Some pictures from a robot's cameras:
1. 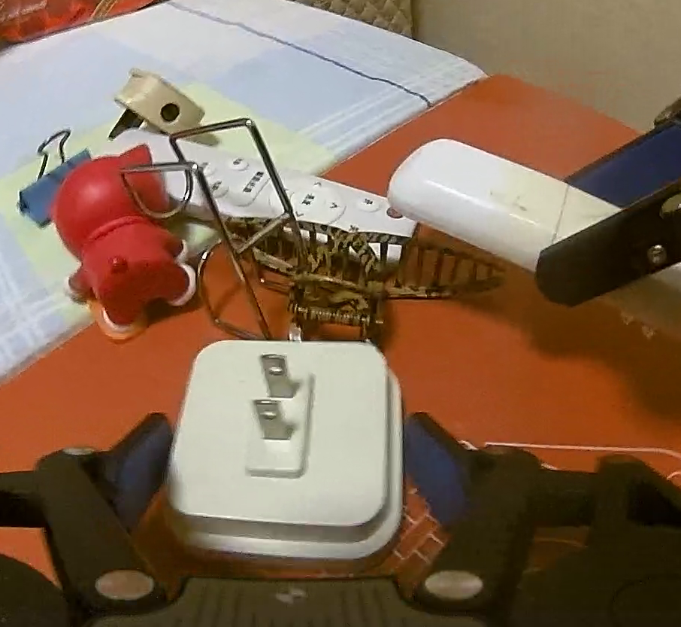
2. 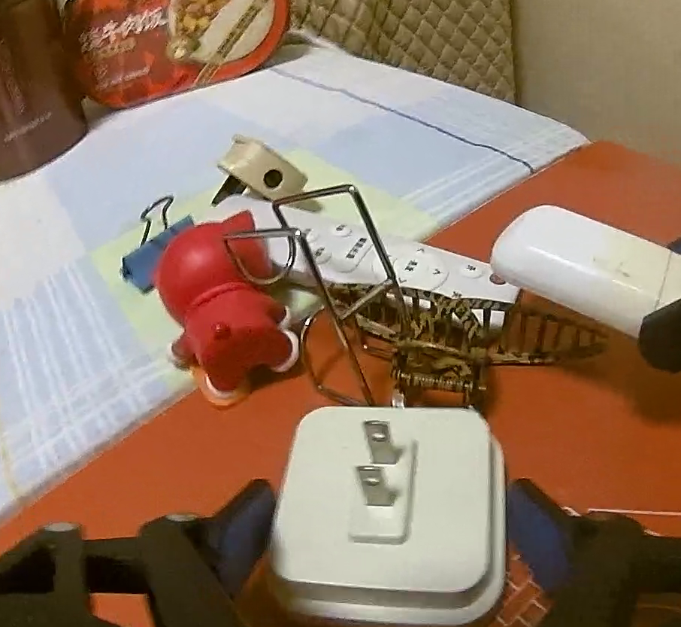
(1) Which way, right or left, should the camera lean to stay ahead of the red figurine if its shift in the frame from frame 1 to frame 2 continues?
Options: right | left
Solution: right
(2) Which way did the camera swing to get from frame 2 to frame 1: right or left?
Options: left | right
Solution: right
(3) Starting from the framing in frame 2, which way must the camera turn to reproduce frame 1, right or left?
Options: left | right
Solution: right
